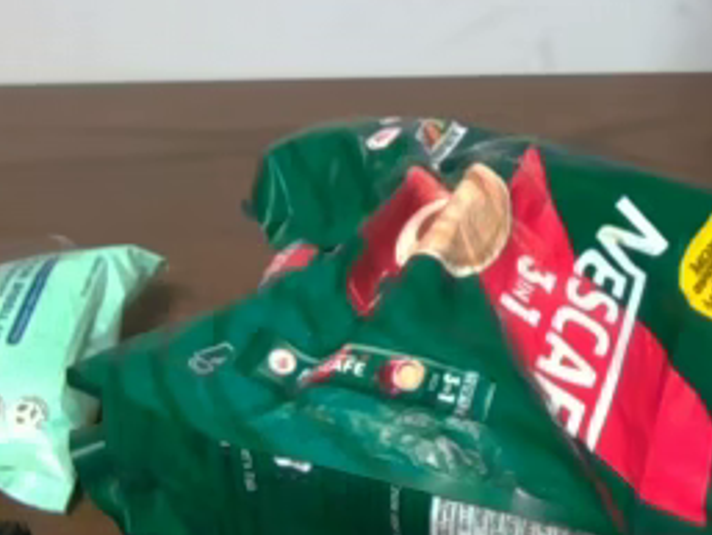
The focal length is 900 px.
- Not the pixel distance, the real one: how far is point (54, 281) from point (328, 112)? Measure in mm.
- 260 mm
- I'm trying to figure out if point (527, 295) or point (54, 281) is closer to the camera. Which?
- point (527, 295)
- Is point (267, 367) further back in the scene than point (1, 286)?
- no
- 1400 mm — is point (31, 76) closer than that to the camera?
- yes
- What's the range from the camera to point (48, 51)? Measure in mm.
- 693 mm
